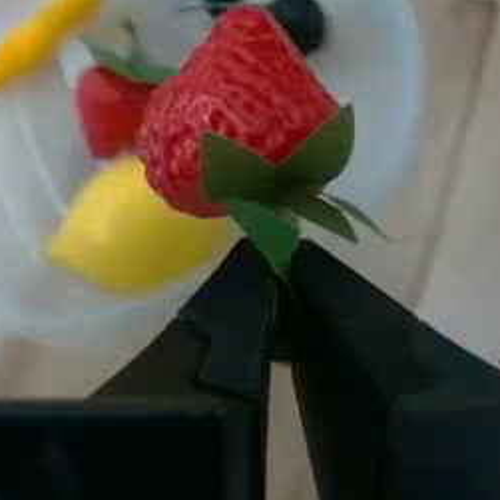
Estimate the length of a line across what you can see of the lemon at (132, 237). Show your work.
Physical size ≈ 4.3 cm
Edges: (76, 197), (186, 275)
Size in pixels = sqrt((186 - 76)^2 + (275 - 197)^2) = 135 px
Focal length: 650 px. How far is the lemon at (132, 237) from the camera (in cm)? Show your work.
Depth = focal length * physical size / size in pixels = 650 * 4.3 / 135 = 20.7 cm
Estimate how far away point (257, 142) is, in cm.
9.8
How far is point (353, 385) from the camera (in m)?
0.066
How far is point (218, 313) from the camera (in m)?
0.076
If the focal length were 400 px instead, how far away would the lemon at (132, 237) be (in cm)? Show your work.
Depth = focal length * physical size / size in pixels = 400 * 4.3 / 135 = 12.7 cm
